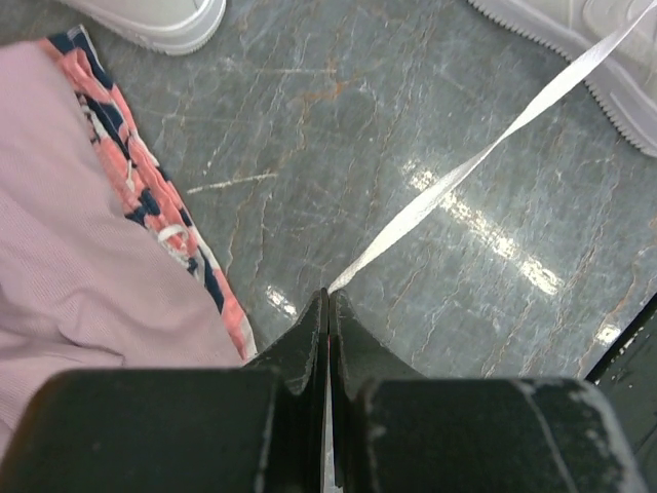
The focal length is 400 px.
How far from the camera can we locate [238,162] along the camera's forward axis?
300 millimetres

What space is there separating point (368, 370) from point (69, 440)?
0.06 m

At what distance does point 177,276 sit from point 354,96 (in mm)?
182

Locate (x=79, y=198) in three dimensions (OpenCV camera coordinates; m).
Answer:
(-0.156, -0.030, 0.244)

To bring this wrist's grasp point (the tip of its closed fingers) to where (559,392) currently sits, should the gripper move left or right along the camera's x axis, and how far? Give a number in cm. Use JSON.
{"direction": "right", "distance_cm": 2.0}

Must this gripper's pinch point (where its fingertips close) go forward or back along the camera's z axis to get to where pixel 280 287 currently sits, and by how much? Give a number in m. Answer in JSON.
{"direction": "forward", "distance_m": 0.156}

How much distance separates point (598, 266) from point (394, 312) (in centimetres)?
16.7

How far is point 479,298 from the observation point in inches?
12.29

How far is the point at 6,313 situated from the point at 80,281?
0.05 meters

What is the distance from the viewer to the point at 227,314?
29.6 cm

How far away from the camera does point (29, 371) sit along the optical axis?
0.791 ft

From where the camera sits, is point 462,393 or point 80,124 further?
point 80,124

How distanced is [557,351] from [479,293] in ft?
0.26

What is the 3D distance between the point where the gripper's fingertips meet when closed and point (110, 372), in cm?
11.7

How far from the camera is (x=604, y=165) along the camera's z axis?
0.31m

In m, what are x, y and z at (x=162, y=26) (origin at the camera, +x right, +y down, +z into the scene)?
(-0.110, -0.142, 0.255)

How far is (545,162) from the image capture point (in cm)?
31.0

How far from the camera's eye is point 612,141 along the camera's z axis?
311 mm

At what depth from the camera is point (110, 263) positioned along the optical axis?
254mm

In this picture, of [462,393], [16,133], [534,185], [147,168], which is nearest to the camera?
[462,393]

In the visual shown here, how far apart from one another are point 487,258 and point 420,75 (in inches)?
5.84

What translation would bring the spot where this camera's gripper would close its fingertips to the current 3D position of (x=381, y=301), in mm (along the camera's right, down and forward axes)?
(38, 22, 160)

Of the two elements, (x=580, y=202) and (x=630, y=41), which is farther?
(x=580, y=202)

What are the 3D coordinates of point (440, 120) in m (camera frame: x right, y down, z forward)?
(0.081, -0.097, 0.305)

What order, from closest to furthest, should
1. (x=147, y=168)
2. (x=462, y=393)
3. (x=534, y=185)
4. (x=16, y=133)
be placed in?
(x=462, y=393) < (x=16, y=133) < (x=147, y=168) < (x=534, y=185)

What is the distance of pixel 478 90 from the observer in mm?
305
